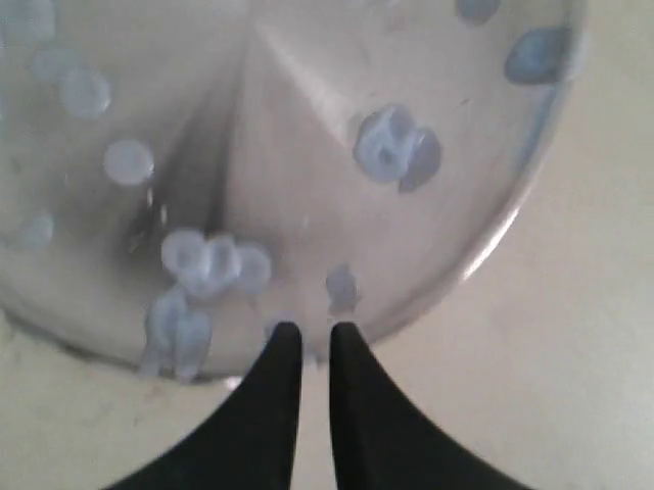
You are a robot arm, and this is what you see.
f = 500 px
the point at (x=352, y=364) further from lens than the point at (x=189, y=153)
No

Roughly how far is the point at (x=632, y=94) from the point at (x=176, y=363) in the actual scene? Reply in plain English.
The point at (x=632, y=94) and the point at (x=176, y=363) are 18.6 cm apart.

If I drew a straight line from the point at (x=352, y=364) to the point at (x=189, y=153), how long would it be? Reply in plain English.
The point at (x=189, y=153) lies at a distance from the point at (x=352, y=364) of about 8.7 cm.

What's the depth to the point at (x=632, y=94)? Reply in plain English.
Relative to the camera, the point at (x=632, y=94) sits at a depth of 18.6 cm.

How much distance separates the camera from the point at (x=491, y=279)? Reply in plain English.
From the viewpoint of this photo, the point at (x=491, y=279) is 18.5 cm away.

